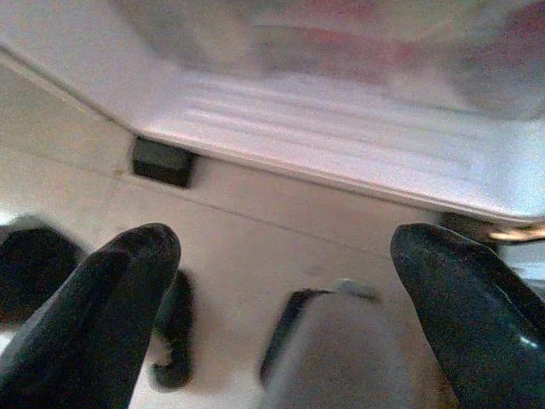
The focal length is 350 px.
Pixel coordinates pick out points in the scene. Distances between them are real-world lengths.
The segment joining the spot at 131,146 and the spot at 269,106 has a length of 0.294 m.
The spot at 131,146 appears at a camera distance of 0.631 m.
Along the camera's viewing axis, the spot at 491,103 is 0.375 m out.
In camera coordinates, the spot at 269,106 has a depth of 0.483 m.
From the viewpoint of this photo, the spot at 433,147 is 0.437 m away.
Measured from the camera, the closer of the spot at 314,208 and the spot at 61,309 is the spot at 61,309.
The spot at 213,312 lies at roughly 0.574 m from the camera.
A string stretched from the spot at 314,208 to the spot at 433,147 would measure 0.197 m.
